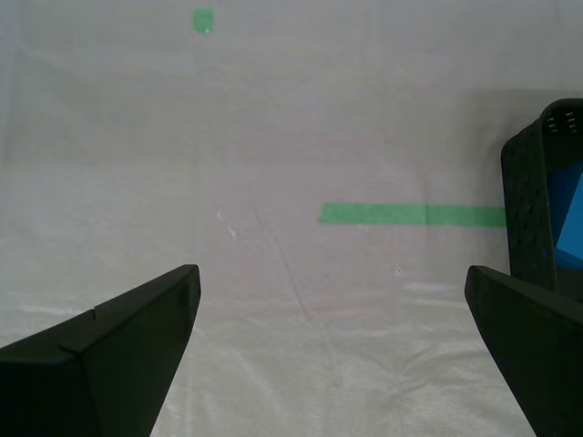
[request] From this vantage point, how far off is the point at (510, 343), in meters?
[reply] 0.086 meters
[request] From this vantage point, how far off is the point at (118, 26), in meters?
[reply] 0.335 meters
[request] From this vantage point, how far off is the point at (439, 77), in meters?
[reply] 0.335 meters
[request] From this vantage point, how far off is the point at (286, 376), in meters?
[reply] 0.293 meters
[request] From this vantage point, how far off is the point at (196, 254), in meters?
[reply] 0.305 meters
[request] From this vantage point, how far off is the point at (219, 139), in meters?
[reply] 0.321 meters
